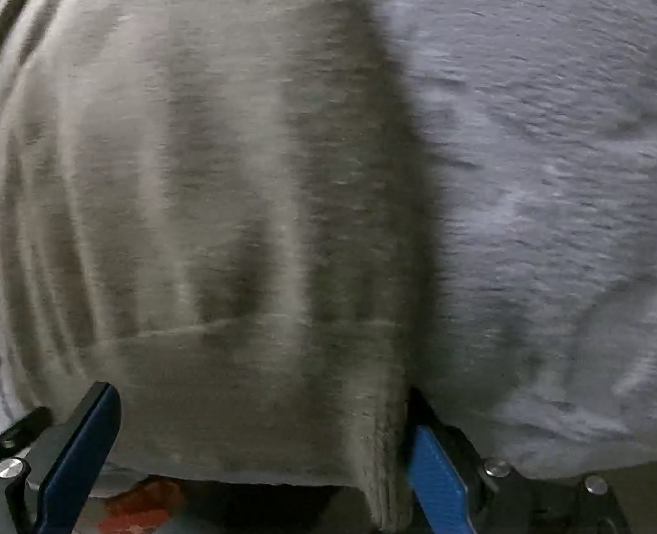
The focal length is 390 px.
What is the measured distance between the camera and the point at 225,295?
0.124 meters

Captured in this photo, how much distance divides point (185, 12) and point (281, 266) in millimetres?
92

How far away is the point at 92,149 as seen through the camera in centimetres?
13.6

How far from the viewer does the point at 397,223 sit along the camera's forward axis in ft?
0.348

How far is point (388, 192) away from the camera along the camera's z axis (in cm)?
10.4

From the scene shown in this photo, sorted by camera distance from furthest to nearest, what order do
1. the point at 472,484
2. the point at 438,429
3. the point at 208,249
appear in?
the point at 208,249, the point at 438,429, the point at 472,484

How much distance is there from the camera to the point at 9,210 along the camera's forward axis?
19.0 centimetres

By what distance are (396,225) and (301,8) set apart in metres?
0.067

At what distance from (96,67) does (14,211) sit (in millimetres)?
123

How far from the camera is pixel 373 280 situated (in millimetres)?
109

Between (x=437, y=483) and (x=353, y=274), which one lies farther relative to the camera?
(x=353, y=274)

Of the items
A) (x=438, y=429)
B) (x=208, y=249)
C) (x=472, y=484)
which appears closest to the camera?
(x=472, y=484)

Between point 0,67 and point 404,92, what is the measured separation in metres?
0.294

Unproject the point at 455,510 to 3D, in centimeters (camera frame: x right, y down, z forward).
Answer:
(3.1, 5.2, 7.2)

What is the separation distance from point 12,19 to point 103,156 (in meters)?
0.209

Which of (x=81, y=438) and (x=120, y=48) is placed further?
(x=120, y=48)

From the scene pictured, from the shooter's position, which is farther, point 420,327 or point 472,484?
point 420,327

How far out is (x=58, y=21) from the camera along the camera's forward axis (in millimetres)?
140

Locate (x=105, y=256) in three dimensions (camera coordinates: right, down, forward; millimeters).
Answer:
(-92, -5, 146)

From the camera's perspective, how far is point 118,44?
0.122m

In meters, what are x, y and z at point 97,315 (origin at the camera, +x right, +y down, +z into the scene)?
(-0.105, 0.022, 0.158)

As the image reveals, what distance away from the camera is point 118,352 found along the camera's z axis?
0.156m

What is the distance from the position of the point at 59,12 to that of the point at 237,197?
0.160m
